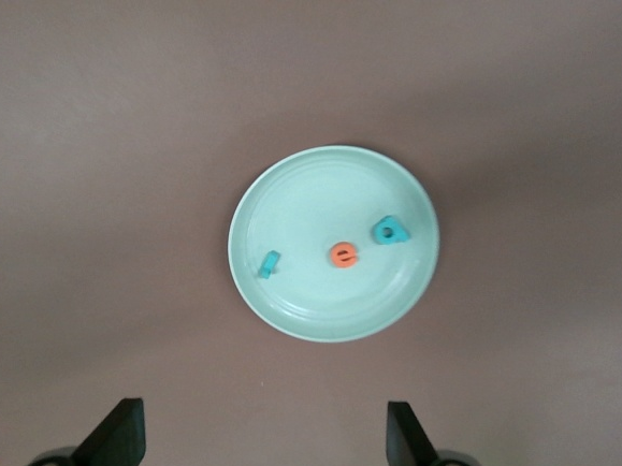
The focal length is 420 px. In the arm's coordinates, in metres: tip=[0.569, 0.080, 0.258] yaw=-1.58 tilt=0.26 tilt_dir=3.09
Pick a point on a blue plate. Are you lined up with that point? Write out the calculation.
Blue plate: pixel (323, 198)
Where the gripper would land: (285, 224)
Offset right in the picture: about 0.037 m
Offset up in the picture: about 0.025 m
Picture right, in the arm's axes = (cos(yaw), sin(yaw)) = (cos(-1.58), sin(-1.58)) = (-0.009, -1.000)
Picture up, in the arm's axes = (-sin(yaw), cos(yaw)) = (1.000, -0.009)
Move = offset right * picture right + offset up * picture up = 0.037 * (-0.009, -1.000) + 0.025 * (1.000, -0.009) = (0.025, -0.037) m
Goal = tip + move = (0.569, 0.080) + (0.025, -0.037) = (0.594, 0.043) m
Length of the move = sqrt(0.025^2 + (-0.037)^2) = 0.045 m
Lined up (within 0.02 m)? 0.045 >= 0.02, so no
